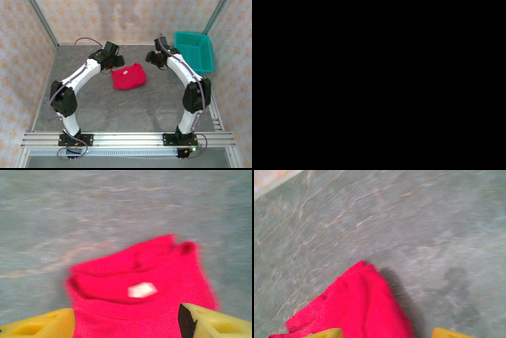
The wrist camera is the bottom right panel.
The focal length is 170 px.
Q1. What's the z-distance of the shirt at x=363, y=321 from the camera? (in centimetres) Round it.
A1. 22

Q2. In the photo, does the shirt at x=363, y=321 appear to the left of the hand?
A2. Yes

